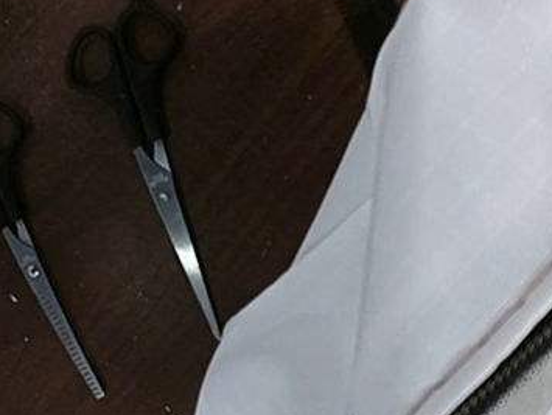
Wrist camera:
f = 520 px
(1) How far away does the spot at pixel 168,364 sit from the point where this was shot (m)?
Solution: Approximately 0.234 metres.
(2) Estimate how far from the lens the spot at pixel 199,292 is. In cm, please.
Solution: Approximately 22.7 centimetres.
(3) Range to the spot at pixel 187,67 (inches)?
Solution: Approximately 8.7 inches.
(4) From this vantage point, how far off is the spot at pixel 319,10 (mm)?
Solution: Approximately 214 millimetres.
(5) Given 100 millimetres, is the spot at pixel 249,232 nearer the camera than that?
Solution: No.
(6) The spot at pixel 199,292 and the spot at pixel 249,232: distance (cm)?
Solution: Approximately 3.5 centimetres.
